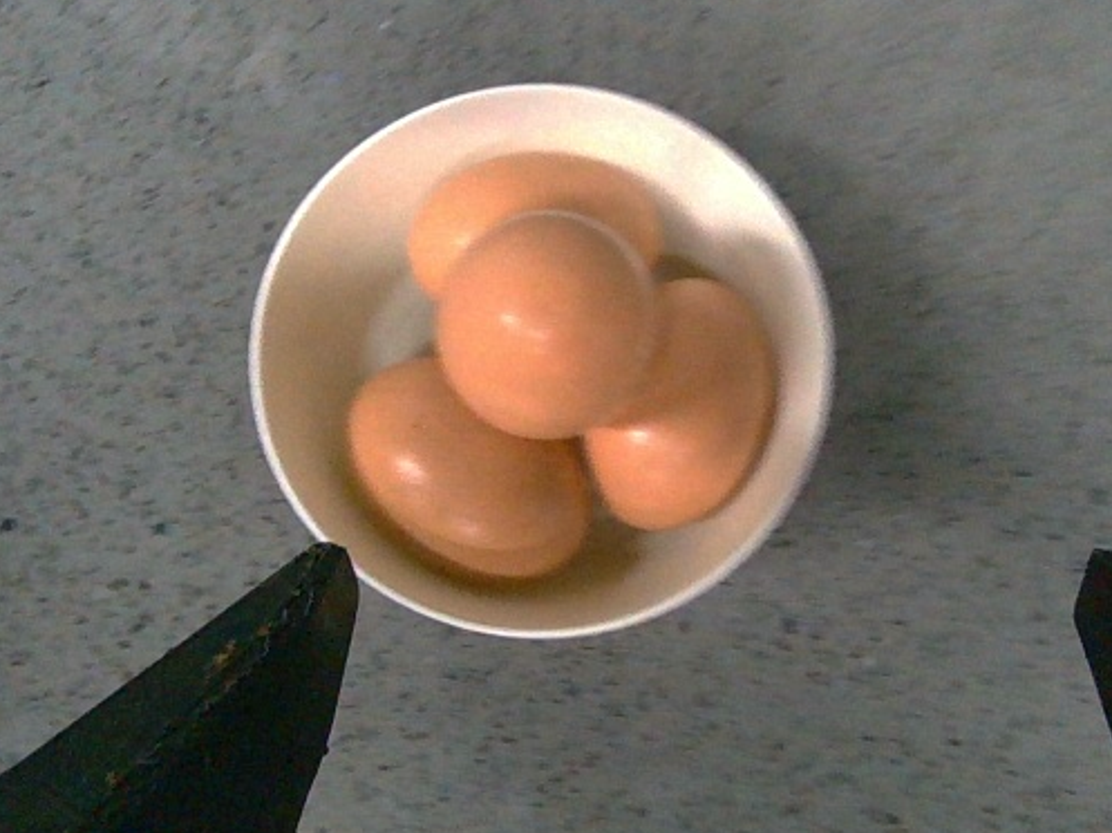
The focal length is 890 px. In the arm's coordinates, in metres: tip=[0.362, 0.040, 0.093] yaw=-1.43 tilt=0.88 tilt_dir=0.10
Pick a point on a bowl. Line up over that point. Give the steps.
Bowl: at (343, 312)
Going straight down, the gripper lands at: (645, 627)
Offset right in the picture: about -0.069 m
Offset up in the picture: about 0.069 m
Picture right, in the arm's axes = (cos(yaw), sin(yaw)) = (cos(-1.43), sin(-1.43)) = (0.140, -0.990)
Picture up, in the arm's axes = (-sin(yaw), cos(yaw)) = (0.990, 0.140)
Move = offset right * picture right + offset up * picture up = -0.069 * (0.140, -0.990) + 0.069 * (0.990, 0.140) = (0.059, 0.078) m
Goal = tip + move = (0.362, 0.040) + (0.059, 0.078) = (0.421, 0.118) m
Length of the move = sqrt(0.059^2 + 0.078^2) = 0.098 m
Lined up before moving (within 0.02 m)? 0.098 >= 0.02, so no
